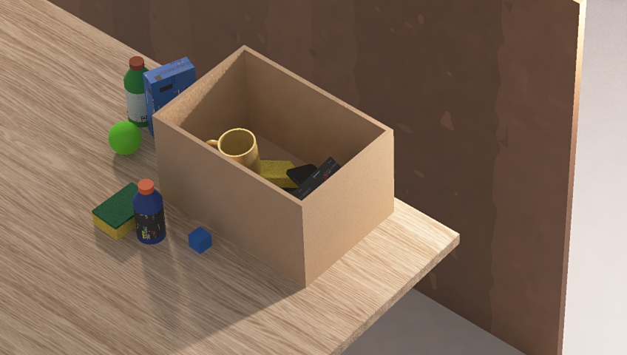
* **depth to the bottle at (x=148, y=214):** 15ft
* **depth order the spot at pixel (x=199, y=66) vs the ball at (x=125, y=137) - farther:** the spot at pixel (x=199, y=66)
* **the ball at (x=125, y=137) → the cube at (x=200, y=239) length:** 1ft
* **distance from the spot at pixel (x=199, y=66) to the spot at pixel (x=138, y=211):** 3ft
